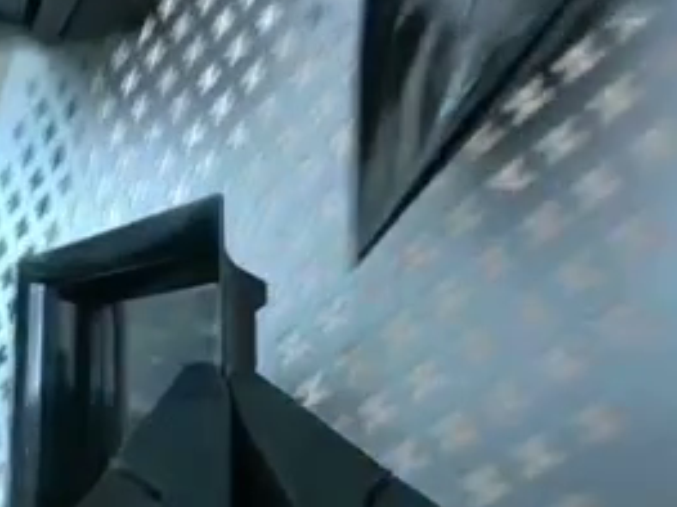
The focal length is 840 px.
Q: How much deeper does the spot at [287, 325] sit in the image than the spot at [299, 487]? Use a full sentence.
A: The depth of the spot at [287, 325] minus the depth of the spot at [299, 487] comes out to 11.5 cm.
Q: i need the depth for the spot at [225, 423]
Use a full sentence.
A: The picture puts the spot at [225, 423] at a depth of 8.7 cm.
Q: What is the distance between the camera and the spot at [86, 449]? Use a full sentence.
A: Measured from the camera, the spot at [86, 449] is 13.2 cm away.
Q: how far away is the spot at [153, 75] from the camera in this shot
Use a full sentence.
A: The spot at [153, 75] has a depth from the camera of 23.5 cm.
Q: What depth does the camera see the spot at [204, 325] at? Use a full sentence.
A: The scene depth at the spot at [204, 325] is 13.0 cm.
